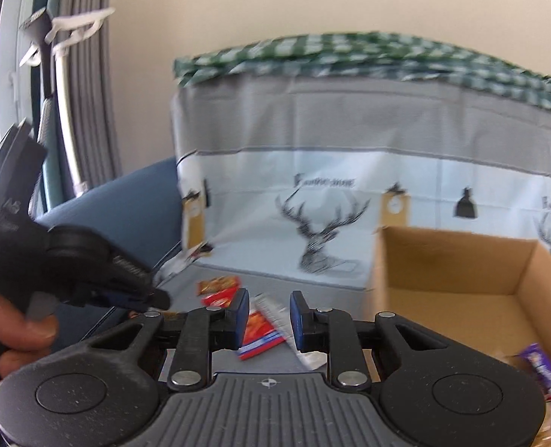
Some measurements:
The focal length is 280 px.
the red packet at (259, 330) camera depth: 35.9 cm
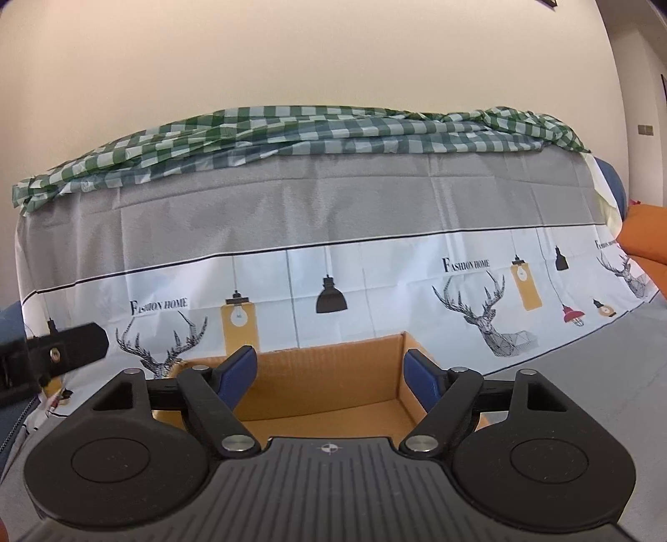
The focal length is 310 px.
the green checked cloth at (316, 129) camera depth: 55.4 cm
